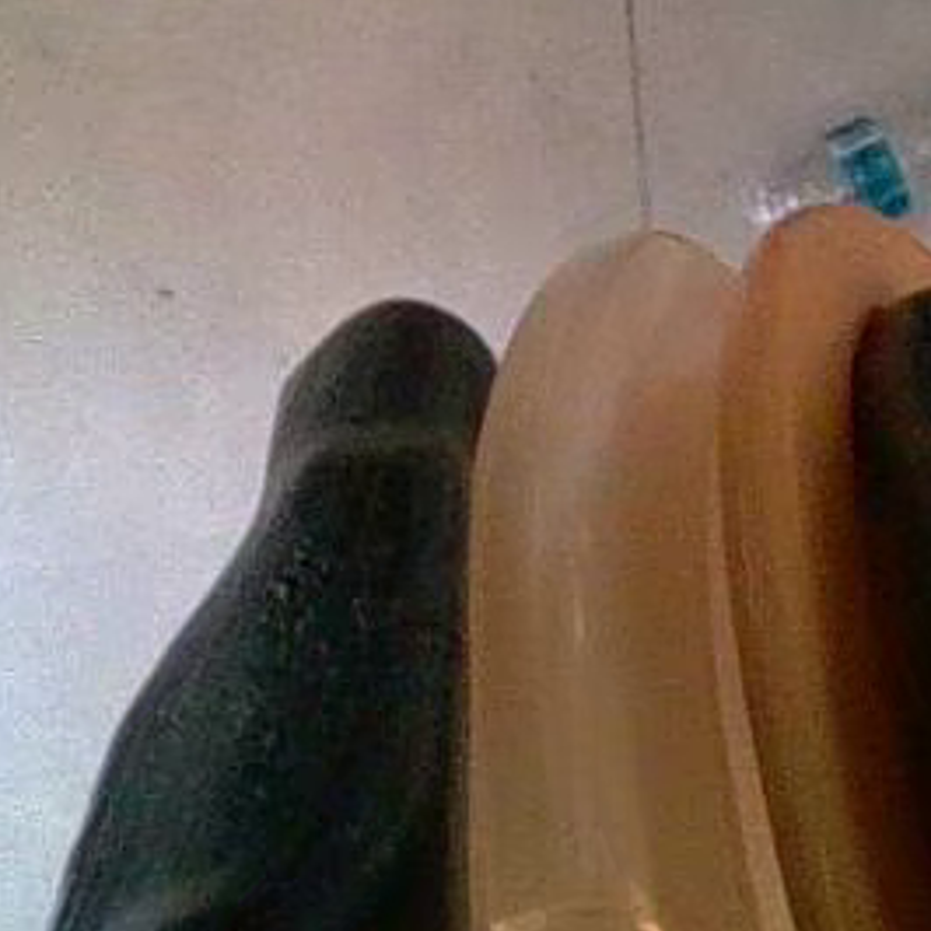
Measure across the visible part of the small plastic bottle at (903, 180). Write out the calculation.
Actual size ≈ 4.7 cm
Edges: (884, 115), (914, 216)
Size in the image = √((914 − 884)² + (216 − 115)²) = 105 px
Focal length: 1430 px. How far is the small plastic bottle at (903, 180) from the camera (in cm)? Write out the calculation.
Depth = focal length × actual size ÷ size in the image = 1430 × 4.7 ÷ 105 = 64.0 cm
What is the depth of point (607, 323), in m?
0.102
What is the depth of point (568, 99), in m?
0.649
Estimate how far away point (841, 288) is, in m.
0.096
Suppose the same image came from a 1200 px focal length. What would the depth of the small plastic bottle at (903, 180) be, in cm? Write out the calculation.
Depth = focal length × actual size ÷ size in the image = 1200 × 4.7 ÷ 105 = 53.7 cm
